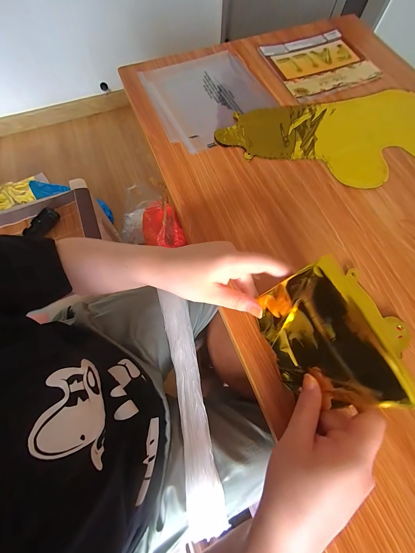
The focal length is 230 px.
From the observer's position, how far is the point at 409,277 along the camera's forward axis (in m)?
0.303

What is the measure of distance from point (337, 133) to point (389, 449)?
18.01 inches

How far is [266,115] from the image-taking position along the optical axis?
15.66 inches

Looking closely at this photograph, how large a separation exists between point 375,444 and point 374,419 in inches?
0.70

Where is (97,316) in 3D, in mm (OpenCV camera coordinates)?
(-230, 84, 473)

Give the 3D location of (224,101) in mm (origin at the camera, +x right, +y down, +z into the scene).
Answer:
(30, -321, 416)

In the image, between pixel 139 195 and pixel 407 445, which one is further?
pixel 139 195

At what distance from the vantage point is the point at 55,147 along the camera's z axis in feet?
4.740

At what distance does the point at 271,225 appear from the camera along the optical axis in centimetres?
34.1

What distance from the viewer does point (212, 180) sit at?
342 mm

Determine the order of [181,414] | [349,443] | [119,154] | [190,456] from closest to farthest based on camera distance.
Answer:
1. [349,443]
2. [190,456]
3. [181,414]
4. [119,154]

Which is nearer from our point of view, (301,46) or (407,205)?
(407,205)

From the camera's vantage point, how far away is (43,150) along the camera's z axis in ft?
4.724

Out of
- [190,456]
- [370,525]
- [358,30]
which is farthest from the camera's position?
[358,30]

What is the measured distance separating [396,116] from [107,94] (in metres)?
1.529

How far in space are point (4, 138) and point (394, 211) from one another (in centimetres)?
194.6

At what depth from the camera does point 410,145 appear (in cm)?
38.4

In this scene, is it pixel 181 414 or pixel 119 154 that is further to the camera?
pixel 119 154

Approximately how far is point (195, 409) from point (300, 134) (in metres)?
0.536

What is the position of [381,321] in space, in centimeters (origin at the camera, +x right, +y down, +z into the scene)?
(21.0, 5.4, 27.3)

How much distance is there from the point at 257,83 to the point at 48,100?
1.572 metres

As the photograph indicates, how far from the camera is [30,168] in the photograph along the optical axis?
1.517 m

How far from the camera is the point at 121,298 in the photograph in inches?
19.74
